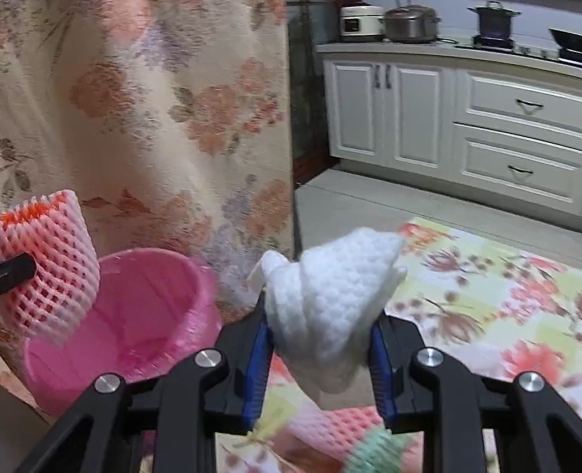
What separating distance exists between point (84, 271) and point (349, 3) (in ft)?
7.448

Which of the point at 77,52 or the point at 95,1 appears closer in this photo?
the point at 95,1

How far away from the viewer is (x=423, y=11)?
1375 millimetres

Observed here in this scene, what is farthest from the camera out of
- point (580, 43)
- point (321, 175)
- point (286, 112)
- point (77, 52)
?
point (321, 175)

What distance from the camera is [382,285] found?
10.4 centimetres

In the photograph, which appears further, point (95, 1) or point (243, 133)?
point (243, 133)

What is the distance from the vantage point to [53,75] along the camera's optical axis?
305 mm

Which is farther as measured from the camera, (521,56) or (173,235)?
(521,56)

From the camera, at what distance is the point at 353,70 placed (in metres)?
1.639

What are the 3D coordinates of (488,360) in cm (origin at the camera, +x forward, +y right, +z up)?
(29.0, 19.8, -13.2)

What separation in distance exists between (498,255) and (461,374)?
16.87 inches

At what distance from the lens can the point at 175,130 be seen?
0.440m

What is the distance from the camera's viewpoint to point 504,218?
4.748 feet

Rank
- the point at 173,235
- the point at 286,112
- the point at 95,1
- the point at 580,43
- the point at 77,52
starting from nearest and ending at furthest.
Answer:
the point at 95,1, the point at 77,52, the point at 173,235, the point at 286,112, the point at 580,43

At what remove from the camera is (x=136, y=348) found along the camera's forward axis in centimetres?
47.5

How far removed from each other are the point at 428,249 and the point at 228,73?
0.400 meters

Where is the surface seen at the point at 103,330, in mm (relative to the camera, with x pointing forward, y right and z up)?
(430, -273, -139)

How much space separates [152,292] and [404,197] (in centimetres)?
153.9

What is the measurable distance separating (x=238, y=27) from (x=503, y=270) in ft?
1.750

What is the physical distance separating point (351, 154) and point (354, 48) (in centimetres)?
63.0

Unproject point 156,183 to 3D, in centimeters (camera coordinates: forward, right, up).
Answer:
(42.2, -17.8, 6.7)

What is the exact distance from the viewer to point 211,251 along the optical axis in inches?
20.89

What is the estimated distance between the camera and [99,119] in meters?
0.351
